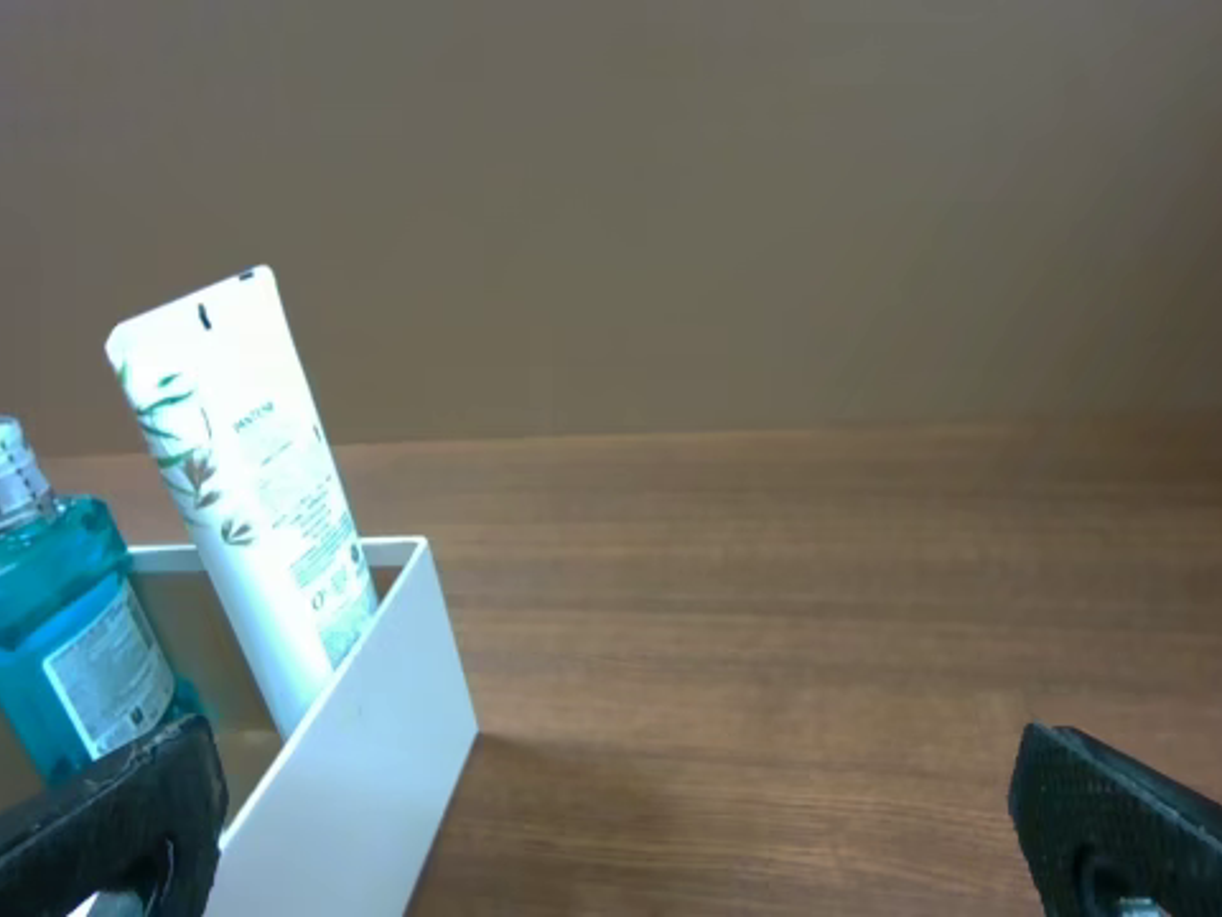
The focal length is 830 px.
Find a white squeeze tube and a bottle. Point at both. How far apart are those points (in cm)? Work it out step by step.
White squeeze tube: pixel (202, 355), depth: about 24.9 cm
Bottle: pixel (39, 622), depth: about 28.7 cm
Offset in the image plane: about 11.9 cm
Depth offset = 28.7 - 24.9 = 3.8 cm
Total distance = sqrt(offset in the image plane^2 + depth offset^2) = sqrt(11.9^2 + 3.8^2) = 12.5 cm
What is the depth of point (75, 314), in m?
0.682
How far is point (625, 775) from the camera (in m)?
0.336
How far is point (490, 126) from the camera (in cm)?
55.1
